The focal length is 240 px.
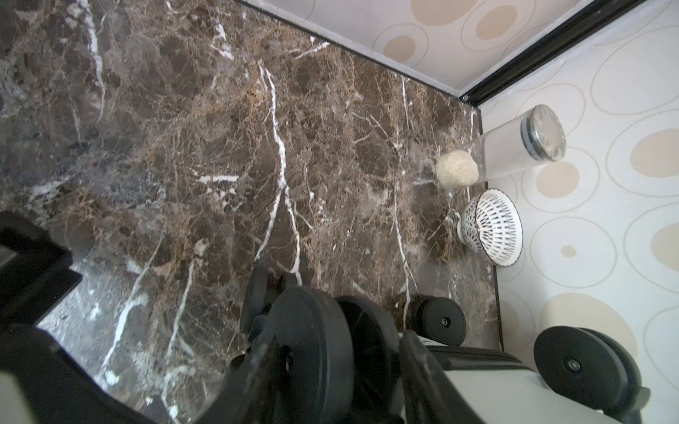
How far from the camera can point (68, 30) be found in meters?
0.230

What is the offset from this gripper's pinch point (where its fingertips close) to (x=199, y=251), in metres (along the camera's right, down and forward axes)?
(-0.143, -0.012, 0.149)

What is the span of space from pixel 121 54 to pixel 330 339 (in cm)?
33.6

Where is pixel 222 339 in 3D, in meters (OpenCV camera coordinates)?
(-0.117, 0.122, 0.240)

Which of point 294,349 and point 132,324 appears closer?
point 294,349

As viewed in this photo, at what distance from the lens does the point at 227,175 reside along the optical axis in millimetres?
268

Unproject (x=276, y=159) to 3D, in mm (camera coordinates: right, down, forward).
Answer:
(-78, -60, 296)

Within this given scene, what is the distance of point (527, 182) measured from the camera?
0.441 metres

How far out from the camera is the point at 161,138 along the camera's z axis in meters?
0.247

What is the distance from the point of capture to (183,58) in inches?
10.61

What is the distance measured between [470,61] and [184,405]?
25.73 inches

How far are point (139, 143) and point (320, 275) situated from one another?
0.232 metres

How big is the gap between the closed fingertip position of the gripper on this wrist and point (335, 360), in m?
0.020

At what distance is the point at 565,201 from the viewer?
15.32 inches

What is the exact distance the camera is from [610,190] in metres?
0.344

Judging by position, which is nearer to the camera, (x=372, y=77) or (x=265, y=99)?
(x=265, y=99)

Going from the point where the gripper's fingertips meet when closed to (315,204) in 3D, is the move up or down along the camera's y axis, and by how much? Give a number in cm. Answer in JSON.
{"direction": "up", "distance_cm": 5.8}

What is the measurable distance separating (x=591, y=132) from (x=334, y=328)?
0.511 metres

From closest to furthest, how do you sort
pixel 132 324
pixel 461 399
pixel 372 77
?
pixel 461 399, pixel 132 324, pixel 372 77

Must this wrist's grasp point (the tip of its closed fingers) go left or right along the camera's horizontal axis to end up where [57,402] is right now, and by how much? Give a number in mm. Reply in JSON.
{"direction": "left", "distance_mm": 100}

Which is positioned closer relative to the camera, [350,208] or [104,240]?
[104,240]

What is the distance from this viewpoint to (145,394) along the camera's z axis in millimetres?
209

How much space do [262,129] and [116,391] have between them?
272 mm

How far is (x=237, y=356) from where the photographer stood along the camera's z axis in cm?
22.8

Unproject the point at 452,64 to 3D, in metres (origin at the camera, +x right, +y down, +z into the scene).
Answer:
(0.230, -0.275, 0.481)

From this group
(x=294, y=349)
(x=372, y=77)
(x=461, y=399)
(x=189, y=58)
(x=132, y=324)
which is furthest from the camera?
(x=372, y=77)

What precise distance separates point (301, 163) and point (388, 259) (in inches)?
6.88
